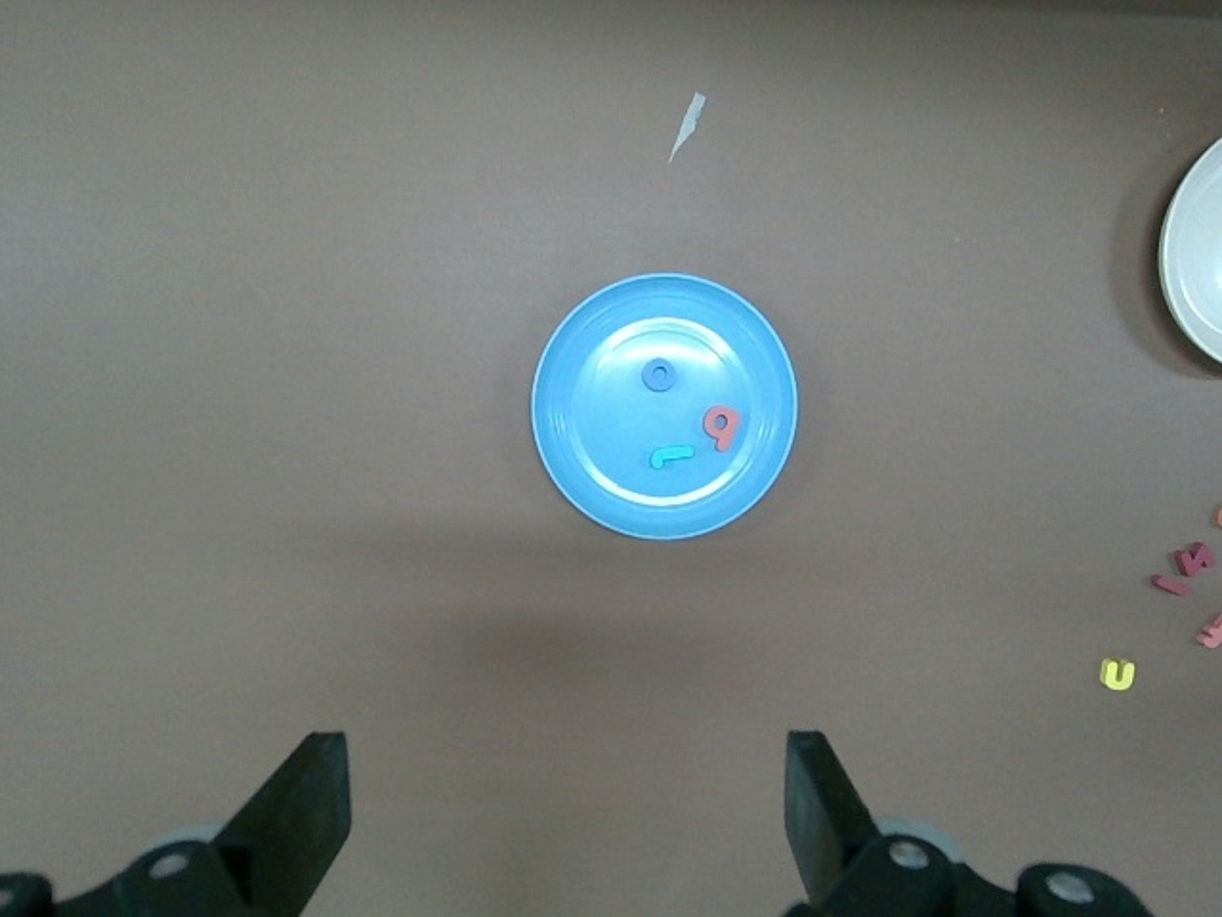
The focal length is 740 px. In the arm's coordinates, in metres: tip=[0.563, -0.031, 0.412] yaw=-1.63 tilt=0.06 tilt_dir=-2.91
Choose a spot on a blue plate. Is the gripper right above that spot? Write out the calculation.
Blue plate: at (592, 461)
Going straight down, the gripper lands at: (595, 472)
Gap right in the image ≈ -0.001 m
Gap up in the image ≈ 0.008 m
Image right, in the arm's axes = (cos(yaw), sin(yaw)) = (cos(-1.63), sin(-1.63)) = (-0.059, -0.998)
Image up, in the arm's axes = (-sin(yaw), cos(yaw)) = (0.998, -0.059)
Move = gap right × image right + gap up × image up = -0.001 × (-0.059, -0.998) + 0.008 × (0.998, -0.059) = (0.008, 0.001) m
New position = tip + move = (0.563, -0.031) + (0.008, 0.001) = (0.571, -0.030) m
Distance to move = √(0.008² + 0.001²) = 0.008 m
Lined up (within 0.02 m)? 0.008 < 0.02, so yes
